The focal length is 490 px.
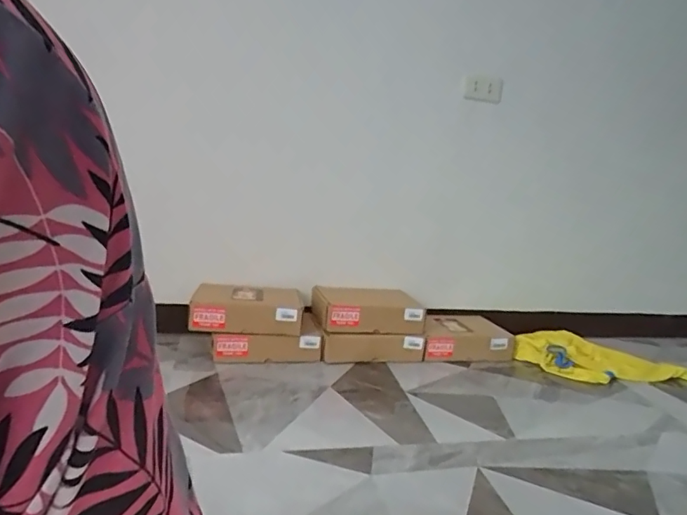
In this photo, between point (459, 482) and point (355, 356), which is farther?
point (355, 356)

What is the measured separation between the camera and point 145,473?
0.209 m

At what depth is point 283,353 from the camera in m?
1.228

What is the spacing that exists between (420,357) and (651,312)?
3.833ft

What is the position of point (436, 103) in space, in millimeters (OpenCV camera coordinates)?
(97, -161, 513)

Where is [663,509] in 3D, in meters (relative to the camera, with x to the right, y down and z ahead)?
(0.510, 0.403, 0.784)

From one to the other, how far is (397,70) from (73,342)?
0.458 metres

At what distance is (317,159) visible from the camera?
816mm

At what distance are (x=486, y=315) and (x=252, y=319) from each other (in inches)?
35.05

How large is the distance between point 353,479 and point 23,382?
0.687 m

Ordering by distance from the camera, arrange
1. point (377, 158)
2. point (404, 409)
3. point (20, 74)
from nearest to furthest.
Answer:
point (20, 74) → point (377, 158) → point (404, 409)

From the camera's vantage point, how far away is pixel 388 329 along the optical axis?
4.332ft

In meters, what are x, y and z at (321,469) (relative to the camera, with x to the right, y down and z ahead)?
(-0.035, 0.343, 0.794)

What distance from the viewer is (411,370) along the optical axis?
131.1cm

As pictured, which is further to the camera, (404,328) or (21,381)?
(404,328)

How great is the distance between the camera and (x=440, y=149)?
0.607 m

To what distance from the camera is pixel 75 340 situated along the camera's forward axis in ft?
0.547

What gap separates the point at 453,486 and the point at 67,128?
2.613 ft

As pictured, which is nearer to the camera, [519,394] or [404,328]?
[519,394]

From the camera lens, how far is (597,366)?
4.683ft

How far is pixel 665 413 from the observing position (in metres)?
1.202

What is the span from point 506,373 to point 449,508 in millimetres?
723

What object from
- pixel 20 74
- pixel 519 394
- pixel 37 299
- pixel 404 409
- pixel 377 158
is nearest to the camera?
pixel 20 74
